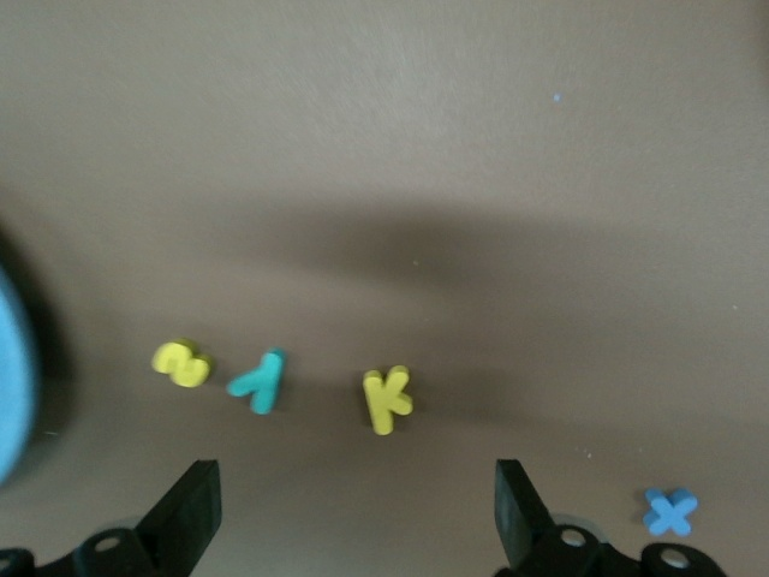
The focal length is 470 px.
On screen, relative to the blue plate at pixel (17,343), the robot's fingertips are lower.
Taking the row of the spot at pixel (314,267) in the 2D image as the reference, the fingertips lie below it.
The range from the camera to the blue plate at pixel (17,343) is 21 cm.
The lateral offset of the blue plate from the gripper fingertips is 16 cm left.
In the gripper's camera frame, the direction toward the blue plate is up.
